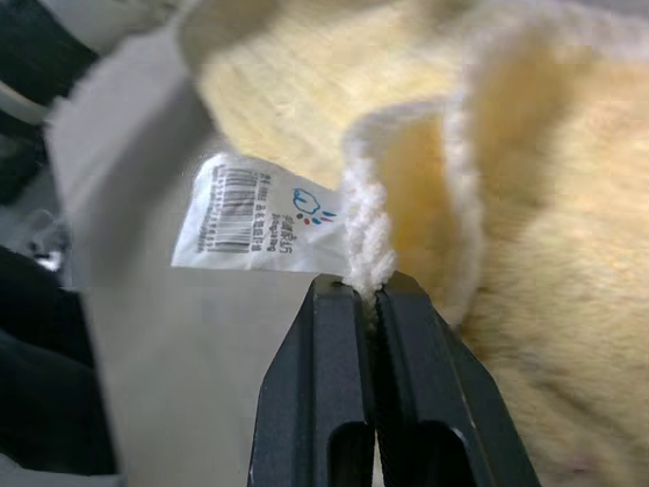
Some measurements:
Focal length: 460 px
Q1. Say the depth of the surface at 182,79. A rough figure will do.
A1. 0.25 m

Q2. Range to the surface at 269,142? A rough figure will do.
A2. 0.18 m

Q3. The surface at 80,285 and the surface at 300,194: which is further from the camera?
A3. the surface at 80,285

Q4. How far is the surface at 228,236 from where the picture was taken? A rough figure will do.
A4. 0.10 m

Q5. Along the viewing direction, how far away is the surface at 192,24? A rough figure will do.
A5. 0.26 m

Q6. What's the distance from my viewpoint to the surface at 210,251? A rough figure will do.
A6. 0.10 m

